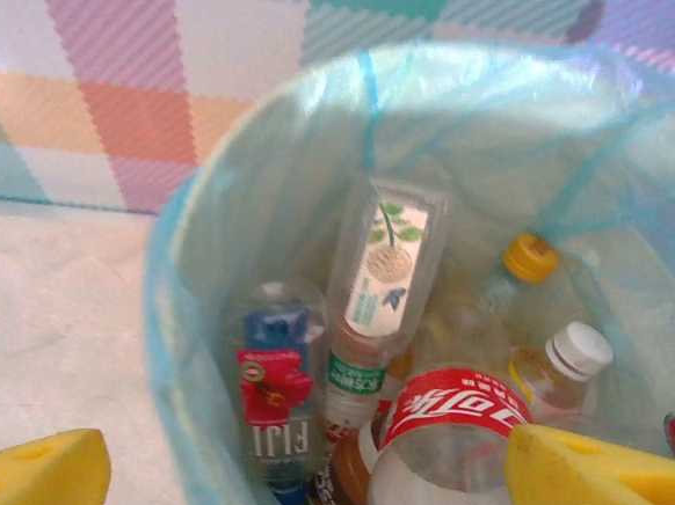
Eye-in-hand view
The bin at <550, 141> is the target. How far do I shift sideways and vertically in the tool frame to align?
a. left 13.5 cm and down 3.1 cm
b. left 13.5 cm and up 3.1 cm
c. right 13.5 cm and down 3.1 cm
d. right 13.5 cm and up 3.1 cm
d. right 13.5 cm and up 3.1 cm
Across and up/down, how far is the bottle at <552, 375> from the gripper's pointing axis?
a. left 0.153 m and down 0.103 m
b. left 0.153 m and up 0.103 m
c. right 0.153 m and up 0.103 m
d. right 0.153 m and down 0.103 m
d. right 0.153 m and down 0.103 m
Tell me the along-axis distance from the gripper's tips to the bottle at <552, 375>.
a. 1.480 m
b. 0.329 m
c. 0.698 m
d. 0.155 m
d. 0.155 m
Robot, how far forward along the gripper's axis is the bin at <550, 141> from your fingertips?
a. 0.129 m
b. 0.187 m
b. 0.187 m
